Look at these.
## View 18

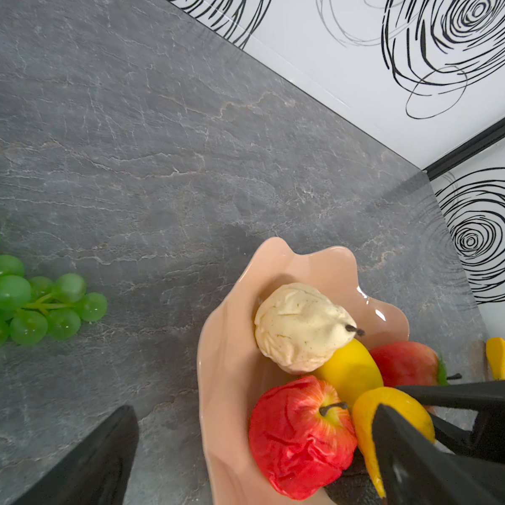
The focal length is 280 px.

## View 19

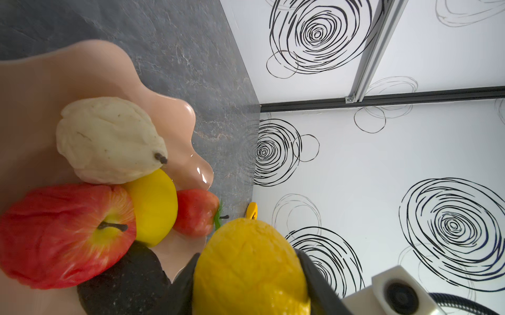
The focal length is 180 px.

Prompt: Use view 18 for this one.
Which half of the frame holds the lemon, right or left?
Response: right

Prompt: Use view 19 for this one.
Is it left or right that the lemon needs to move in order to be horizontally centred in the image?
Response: right

